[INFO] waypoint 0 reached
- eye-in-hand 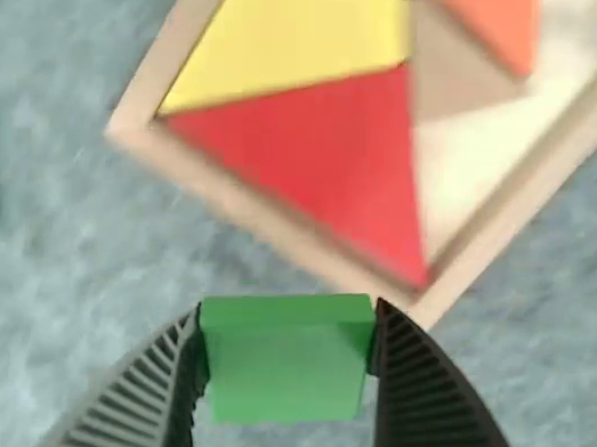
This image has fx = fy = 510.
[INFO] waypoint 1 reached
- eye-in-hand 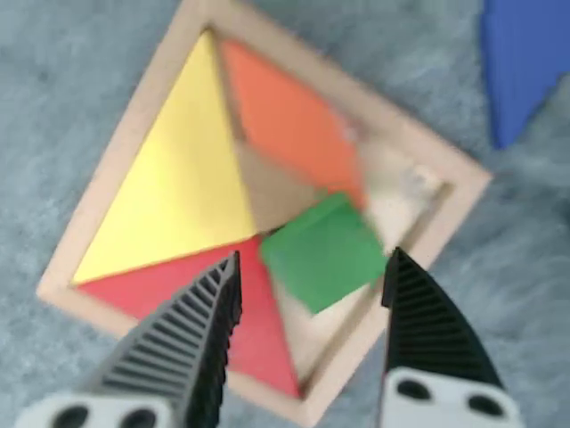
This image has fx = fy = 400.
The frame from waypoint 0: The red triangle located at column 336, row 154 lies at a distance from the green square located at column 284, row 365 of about 0.07 m.
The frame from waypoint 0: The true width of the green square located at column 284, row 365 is 0.04 m.
